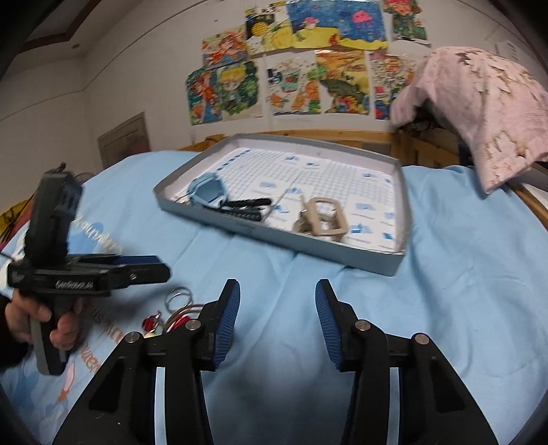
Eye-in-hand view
**Question:** The blue watch at (209, 192) — depth?
A: 120.7 cm
B: 58.1 cm
C: 250.6 cm
D: 28.0 cm
**Answer:** D: 28.0 cm

**Question:** Tell me if the grey tray at (373, 265) is beyond 10 cm from the camera.
A: Yes
B: No
**Answer:** A: Yes

**Question:** Say the depth of the beige buckle at (325, 223).
A: 21.4 cm
B: 51.5 cm
C: 33.2 cm
D: 79.8 cm
**Answer:** A: 21.4 cm

**Question:** Please determine whether pixel (405, 116) is closer to the camera than pixel (267, 331).
A: Yes
B: No
**Answer:** B: No

